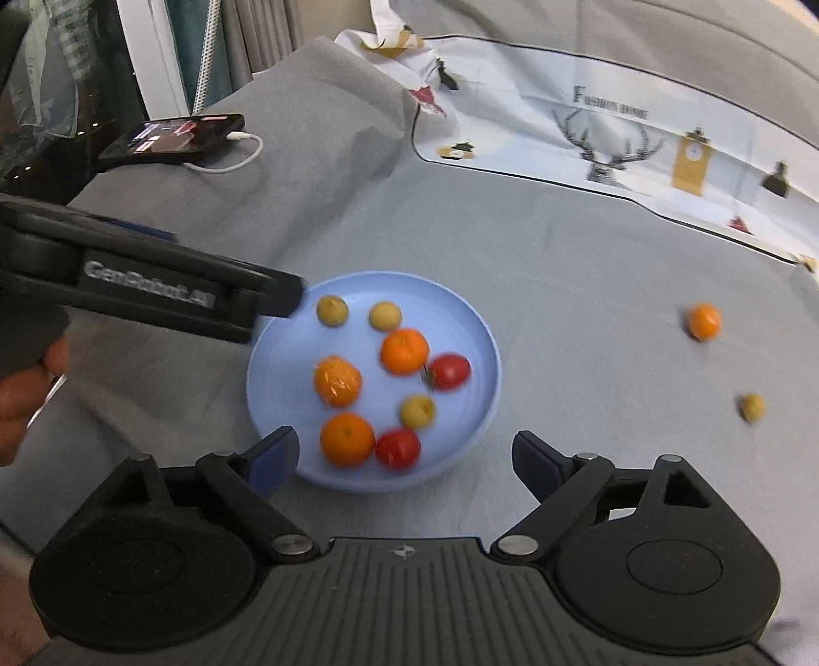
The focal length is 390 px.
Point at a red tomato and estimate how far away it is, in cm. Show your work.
Position in the image: (396, 447)
Edge pixels: (374, 449), (420, 449)
Size in the image = 420 − 374 = 46 px
True size ≈ 3.1 cm
Distance from the camera = focal length × true size / size in the image = 390 × 3.1 / 46 = 26.3 cm
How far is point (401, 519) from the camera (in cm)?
24.6
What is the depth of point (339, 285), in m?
0.35
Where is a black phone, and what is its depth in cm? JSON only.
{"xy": [172, 140], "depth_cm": 27.4}
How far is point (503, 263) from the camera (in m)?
0.40
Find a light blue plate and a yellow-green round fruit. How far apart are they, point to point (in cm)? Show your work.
Light blue plate: at (288, 348), depth ≈ 31.8 cm
Yellow-green round fruit: at (331, 308), depth ≈ 32.7 cm
Difference across the image ≈ 5.0 cm
Depth difference = 32.7 − 31.8 = 0.9 cm
Total distance = √(difference across the image² + depth difference²) = √(5.0² + 0.9²) = 5.1 cm
